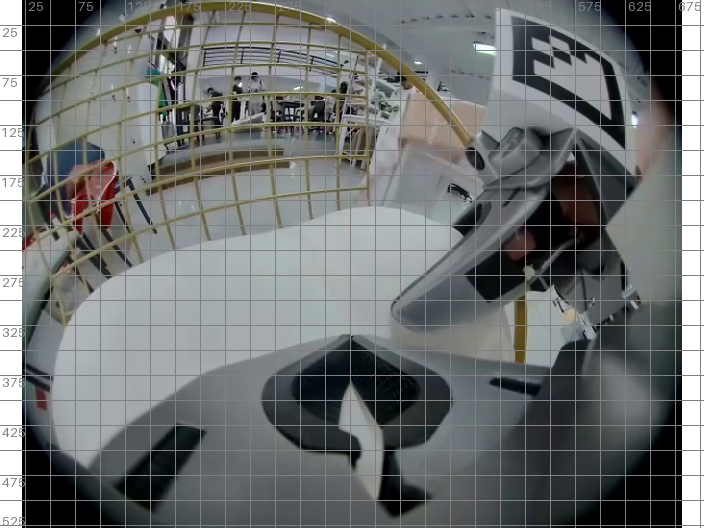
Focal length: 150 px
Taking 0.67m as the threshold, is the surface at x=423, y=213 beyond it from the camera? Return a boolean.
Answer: True
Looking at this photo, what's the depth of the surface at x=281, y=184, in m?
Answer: Approximately 1.35m
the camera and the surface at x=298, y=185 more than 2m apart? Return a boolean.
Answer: False
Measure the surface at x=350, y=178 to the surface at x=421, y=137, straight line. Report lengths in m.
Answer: Approximately 1.63m
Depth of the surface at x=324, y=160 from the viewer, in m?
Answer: Approximately 2.31m
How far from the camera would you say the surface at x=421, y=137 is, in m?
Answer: Approximately 0.44m
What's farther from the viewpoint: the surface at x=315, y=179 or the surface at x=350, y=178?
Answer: The surface at x=350, y=178
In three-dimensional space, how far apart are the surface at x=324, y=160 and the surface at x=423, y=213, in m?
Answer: Approximately 2.03m
